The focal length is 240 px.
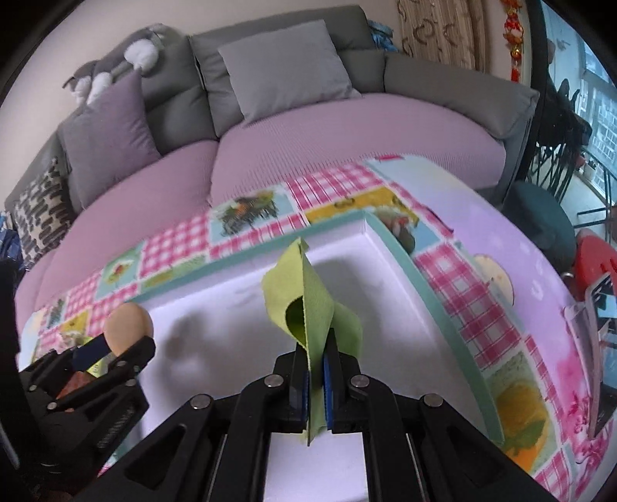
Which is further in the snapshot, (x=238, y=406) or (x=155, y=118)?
(x=155, y=118)

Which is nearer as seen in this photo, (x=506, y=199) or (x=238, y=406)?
(x=238, y=406)

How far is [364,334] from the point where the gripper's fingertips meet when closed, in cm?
6.3

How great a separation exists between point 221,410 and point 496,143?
801 mm

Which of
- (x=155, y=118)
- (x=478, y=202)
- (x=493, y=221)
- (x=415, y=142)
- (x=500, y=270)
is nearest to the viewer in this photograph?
(x=500, y=270)

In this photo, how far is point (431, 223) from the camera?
0.235 meters

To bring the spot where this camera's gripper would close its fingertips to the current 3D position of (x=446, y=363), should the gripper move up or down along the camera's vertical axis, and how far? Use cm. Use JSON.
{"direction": "down", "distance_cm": 3.1}

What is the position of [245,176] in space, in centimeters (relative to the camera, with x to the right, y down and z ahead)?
(-13.0, -18.3, 41.5)

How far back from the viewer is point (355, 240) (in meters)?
0.238

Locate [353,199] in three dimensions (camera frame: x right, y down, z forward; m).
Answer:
(0.051, -0.092, 0.285)

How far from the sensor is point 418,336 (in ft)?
0.545

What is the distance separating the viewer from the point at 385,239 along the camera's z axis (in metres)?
0.206

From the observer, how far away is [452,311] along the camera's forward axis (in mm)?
171

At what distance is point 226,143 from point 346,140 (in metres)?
0.392

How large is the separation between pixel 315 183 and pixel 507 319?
291mm

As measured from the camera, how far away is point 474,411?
0.115 meters

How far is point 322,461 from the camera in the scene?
12.4 centimetres

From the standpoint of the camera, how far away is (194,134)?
0.690 meters

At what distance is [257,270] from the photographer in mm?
236

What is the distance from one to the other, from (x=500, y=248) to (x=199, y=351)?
12.80 inches

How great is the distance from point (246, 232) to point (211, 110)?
2.481ft

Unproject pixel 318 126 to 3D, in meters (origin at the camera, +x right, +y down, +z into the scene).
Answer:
(0.013, -0.350, 0.494)

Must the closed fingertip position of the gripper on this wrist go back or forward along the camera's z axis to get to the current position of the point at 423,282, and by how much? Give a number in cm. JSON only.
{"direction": "forward", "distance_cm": 3.6}

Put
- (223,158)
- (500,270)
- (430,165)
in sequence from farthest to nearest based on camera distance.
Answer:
(223,158) > (430,165) > (500,270)

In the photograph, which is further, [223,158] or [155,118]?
[155,118]

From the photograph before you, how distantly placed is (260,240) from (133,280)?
0.677 ft

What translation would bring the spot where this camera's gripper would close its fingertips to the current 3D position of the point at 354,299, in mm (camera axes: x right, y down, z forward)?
(35, -14, 69)
